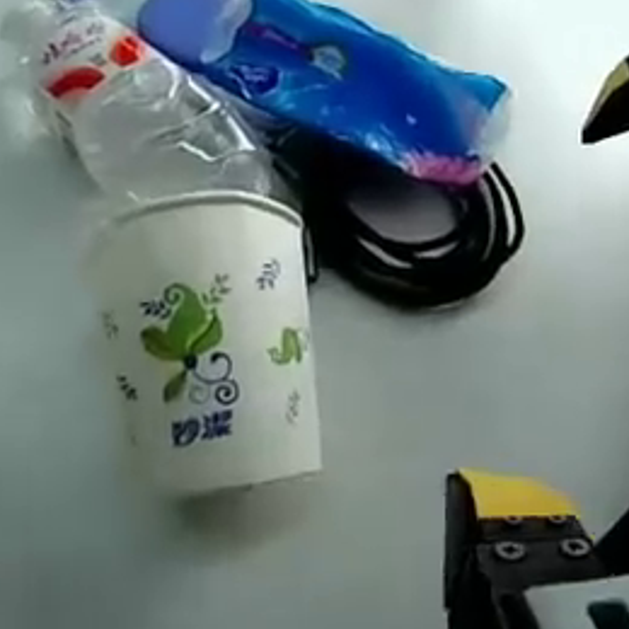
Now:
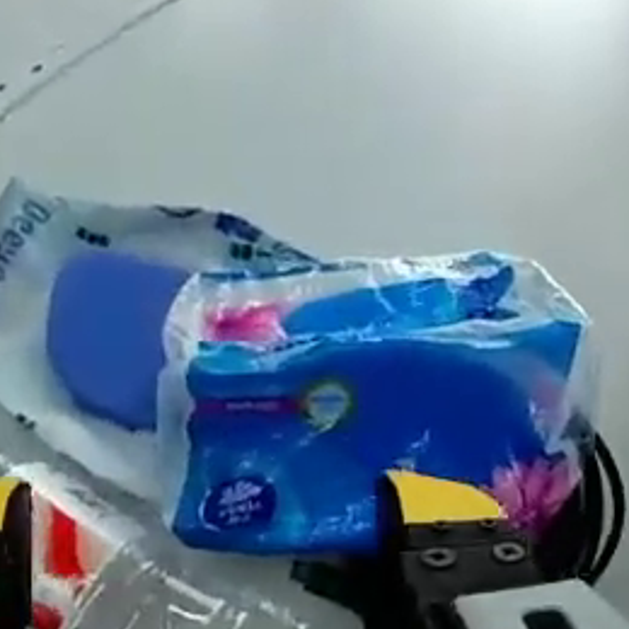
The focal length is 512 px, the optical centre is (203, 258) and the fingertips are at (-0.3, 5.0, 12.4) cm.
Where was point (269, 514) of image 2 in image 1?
[269, 87]
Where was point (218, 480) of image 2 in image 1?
[244, 61]
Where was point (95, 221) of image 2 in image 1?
out of view
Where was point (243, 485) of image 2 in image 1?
[259, 68]
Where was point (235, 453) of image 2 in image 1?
[259, 58]
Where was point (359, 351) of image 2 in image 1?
[357, 38]
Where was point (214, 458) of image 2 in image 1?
[245, 54]
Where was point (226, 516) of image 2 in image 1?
[241, 77]
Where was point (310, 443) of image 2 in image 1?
[311, 73]
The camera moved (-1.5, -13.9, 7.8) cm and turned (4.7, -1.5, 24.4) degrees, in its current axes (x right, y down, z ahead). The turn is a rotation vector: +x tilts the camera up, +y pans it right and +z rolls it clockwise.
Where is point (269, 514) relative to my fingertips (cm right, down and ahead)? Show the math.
In image 1: (269, 87)
Lens distortion: too large to triangulate
Estimated depth ≈ 13.9 cm
Right of the camera ≈ 2.0 cm
Down from the camera ≈ 7.7 cm
From the fingertips = (right, down, depth) - fingertips = (2.0, 7.7, 13.9) - (-0.3, 5.0, 12.4) = (2.3, 2.7, 1.5) cm
Is that point where the fingertips would close? no
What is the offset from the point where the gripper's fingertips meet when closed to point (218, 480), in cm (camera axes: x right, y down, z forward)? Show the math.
In image 1: (244, 61)
Lens distortion: too large to triangulate
Estimated depth ≈ 14.6 cm
Right of the camera ≈ 0.5 cm
Down from the camera ≈ 6.8 cm
From the fingertips = (right, down, depth) - fingertips = (0.5, 6.8, 14.6) - (-0.3, 5.0, 12.4) = (0.8, 1.8, 2.2) cm
Is that point where the fingertips would close? no
